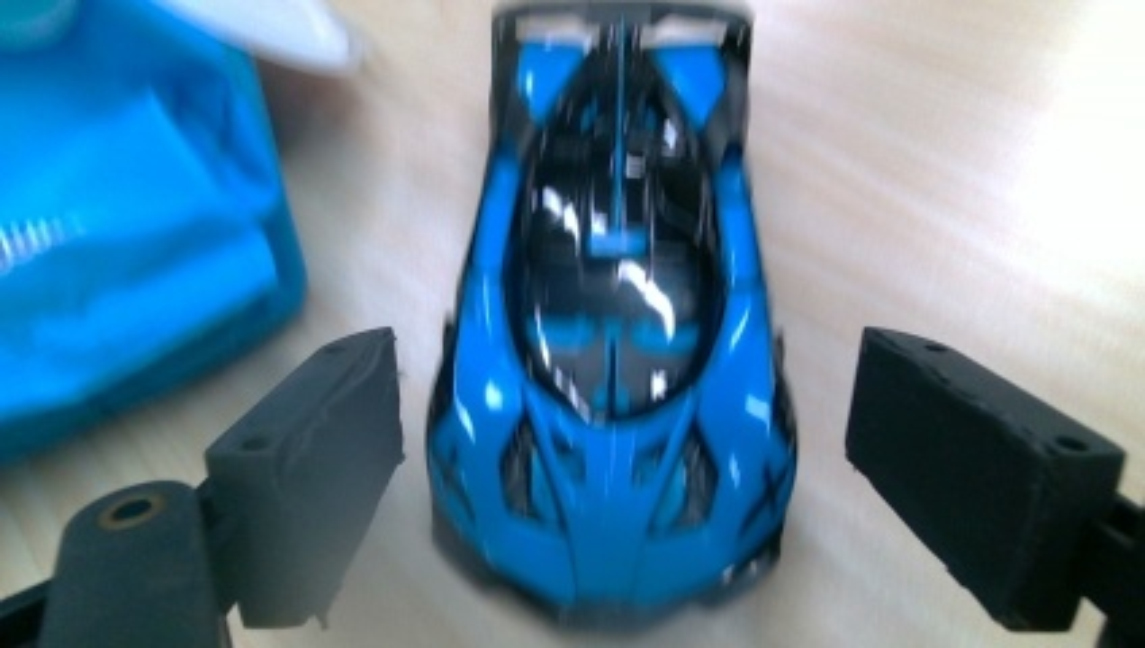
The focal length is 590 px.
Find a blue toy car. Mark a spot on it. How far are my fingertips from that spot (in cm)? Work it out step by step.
Where the fingertips would meet: pixel (618, 357), depth ≈ 11.2 cm
Blue toy car: pixel (608, 438), depth ≈ 10.5 cm
Ahead = object depth - fingertip depth = 10.5 - 11.2 = -0.7 cm
Right of the fingertips ≈ -0.2 cm
Down from the fingertips ≈ 1.4 cm
Distance = √(ahead² + right² + down²) = √((-0.7)² + (-0.2)² + 1.4²) = 1.6 cm
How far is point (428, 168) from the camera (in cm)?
17.1
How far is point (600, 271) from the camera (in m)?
0.124
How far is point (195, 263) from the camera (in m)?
0.109
